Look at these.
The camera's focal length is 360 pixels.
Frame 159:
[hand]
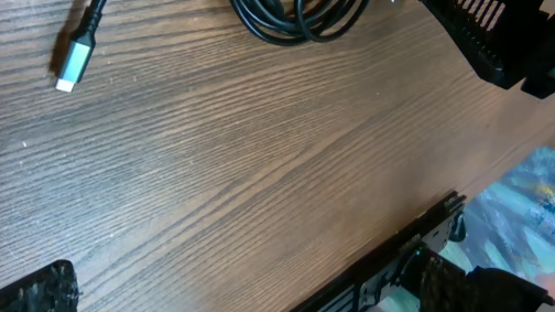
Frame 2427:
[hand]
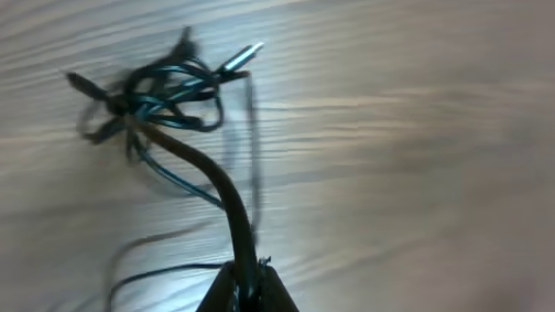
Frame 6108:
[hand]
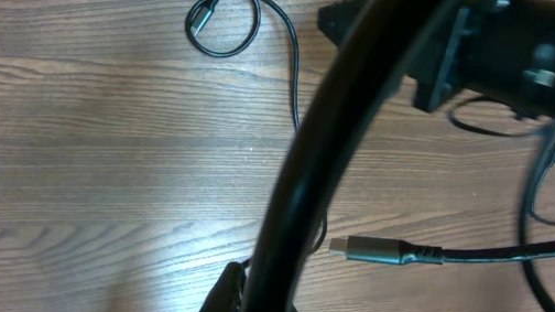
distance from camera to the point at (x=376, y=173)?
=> It's 413 mm away.
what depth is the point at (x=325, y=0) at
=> Roughly 350 mm.
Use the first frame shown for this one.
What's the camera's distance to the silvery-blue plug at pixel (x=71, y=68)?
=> Its depth is about 161 mm.
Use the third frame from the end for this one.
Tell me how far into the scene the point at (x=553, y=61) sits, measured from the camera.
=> Depth: 193 mm.
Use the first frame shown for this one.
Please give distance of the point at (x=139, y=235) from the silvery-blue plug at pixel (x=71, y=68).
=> I'd say 122 mm.
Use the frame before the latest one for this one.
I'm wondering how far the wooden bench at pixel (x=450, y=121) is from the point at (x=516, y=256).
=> It comes to 200 mm.
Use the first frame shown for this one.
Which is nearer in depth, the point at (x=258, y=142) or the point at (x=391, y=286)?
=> That's the point at (x=258, y=142).
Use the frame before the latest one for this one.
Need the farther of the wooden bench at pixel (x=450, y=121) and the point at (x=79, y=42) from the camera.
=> The wooden bench at pixel (x=450, y=121), by depth.
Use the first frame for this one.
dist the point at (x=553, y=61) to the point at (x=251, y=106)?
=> Looks like 173 mm.
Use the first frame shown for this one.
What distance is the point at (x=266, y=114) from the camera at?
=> 266 mm from the camera.
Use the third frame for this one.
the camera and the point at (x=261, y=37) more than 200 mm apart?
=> Yep
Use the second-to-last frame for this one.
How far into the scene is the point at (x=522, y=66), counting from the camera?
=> 422 mm from the camera.
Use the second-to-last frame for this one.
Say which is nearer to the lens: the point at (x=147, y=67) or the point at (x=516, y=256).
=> The point at (x=147, y=67) is closest.
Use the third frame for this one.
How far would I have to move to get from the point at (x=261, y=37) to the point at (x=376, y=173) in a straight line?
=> approx 197 mm
